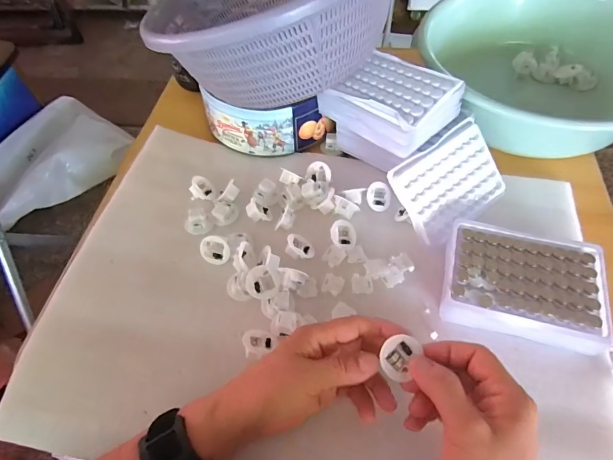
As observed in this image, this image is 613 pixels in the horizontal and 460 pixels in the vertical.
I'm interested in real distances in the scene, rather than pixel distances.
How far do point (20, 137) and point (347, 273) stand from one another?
148.4cm

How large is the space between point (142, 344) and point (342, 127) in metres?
0.317

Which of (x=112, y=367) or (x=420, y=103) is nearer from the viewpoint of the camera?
(x=112, y=367)

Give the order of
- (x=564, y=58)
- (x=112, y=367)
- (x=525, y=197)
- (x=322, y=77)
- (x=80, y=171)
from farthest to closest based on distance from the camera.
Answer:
(x=80, y=171), (x=564, y=58), (x=525, y=197), (x=322, y=77), (x=112, y=367)

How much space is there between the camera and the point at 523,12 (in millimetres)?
525

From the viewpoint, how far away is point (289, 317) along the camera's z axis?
0.367 m

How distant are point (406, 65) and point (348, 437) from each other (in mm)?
375

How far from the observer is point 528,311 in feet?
1.120

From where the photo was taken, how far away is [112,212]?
0.425 meters

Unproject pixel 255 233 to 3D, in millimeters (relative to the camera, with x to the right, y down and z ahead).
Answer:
(-58, 4, 437)

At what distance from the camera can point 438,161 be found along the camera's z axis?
0.415m

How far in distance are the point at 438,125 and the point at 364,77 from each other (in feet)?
0.324

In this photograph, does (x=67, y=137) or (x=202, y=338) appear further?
(x=67, y=137)

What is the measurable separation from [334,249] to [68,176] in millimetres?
1269

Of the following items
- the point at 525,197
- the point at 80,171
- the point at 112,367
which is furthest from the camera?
the point at 80,171

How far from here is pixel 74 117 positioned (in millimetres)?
1433

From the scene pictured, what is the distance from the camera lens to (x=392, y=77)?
0.435 m

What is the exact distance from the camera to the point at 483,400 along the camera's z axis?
26.2 centimetres

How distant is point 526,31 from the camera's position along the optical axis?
1.778 ft

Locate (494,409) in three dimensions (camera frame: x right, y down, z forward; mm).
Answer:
(118, 114, 252)

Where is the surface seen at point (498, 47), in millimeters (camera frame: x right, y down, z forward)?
(270, -259, 564)

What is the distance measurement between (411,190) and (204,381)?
10.65 inches
